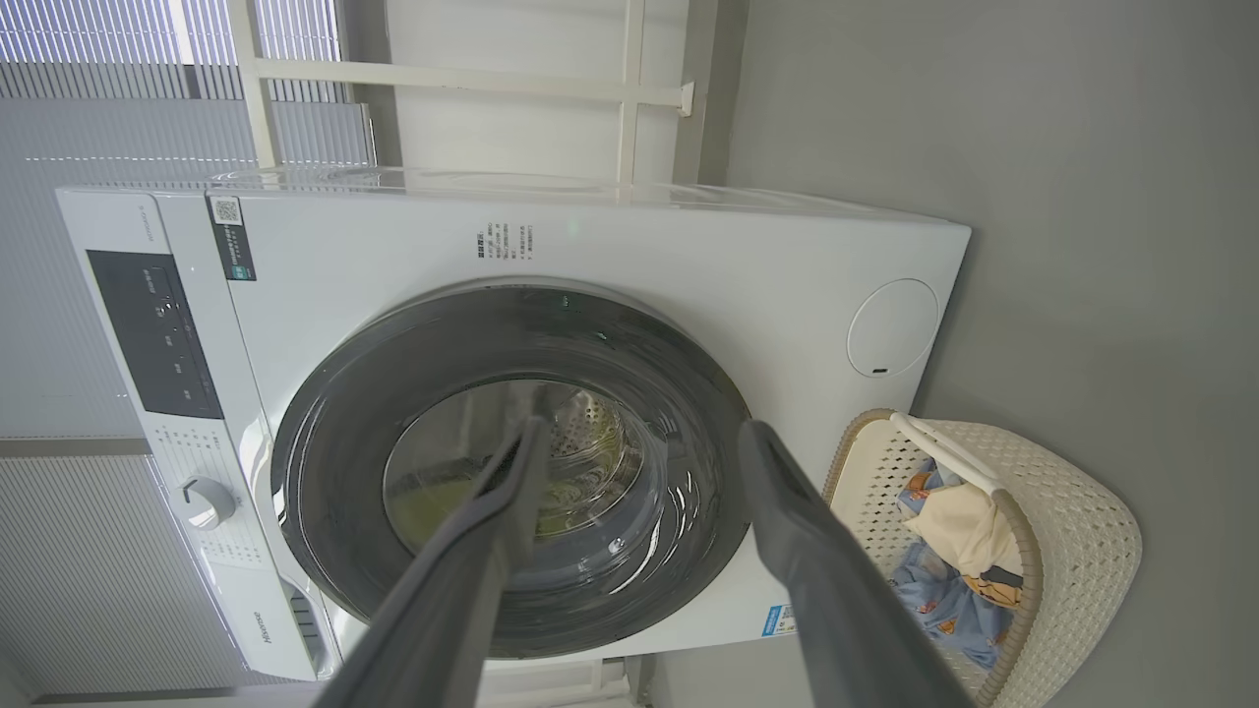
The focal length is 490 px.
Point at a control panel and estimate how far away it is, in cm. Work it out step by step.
Location: (152, 335)
Endpoints: (129, 253), (180, 415)
Span in the image = √((180 - 129)² + (415 - 253)²) = 170 px
Actual span ≈ 14.2 cm
Depth = focal length · actual span / span in the image = 490 · 14.2 / 170 = 40.9 cm
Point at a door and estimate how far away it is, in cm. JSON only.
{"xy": [335, 412], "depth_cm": 39.0}
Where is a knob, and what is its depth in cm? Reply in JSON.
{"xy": [208, 501], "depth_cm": 45.2}
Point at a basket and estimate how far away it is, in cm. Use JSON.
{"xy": [1082, 511], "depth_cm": 33.0}
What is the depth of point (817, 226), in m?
0.441
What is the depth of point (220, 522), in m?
0.467
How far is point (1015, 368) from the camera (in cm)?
45.0
